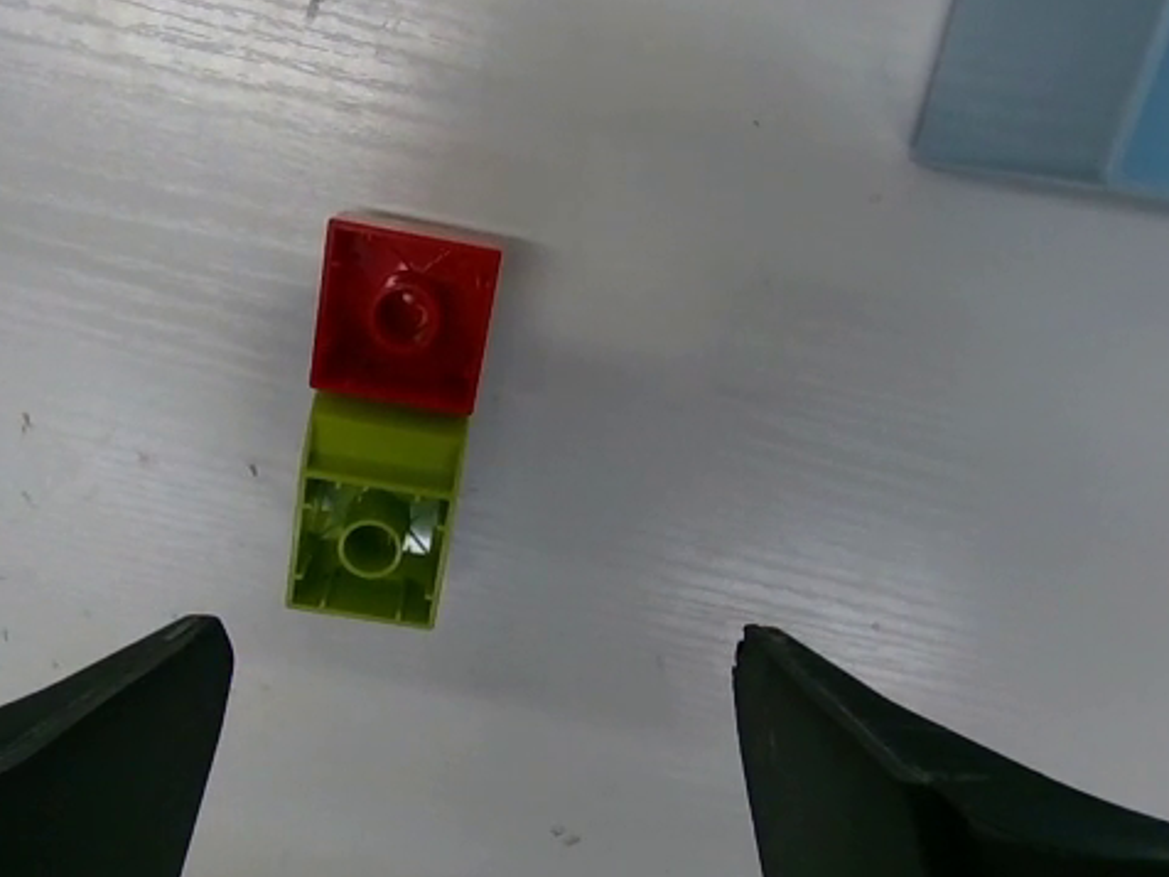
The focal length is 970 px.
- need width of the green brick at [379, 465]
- 0.031m
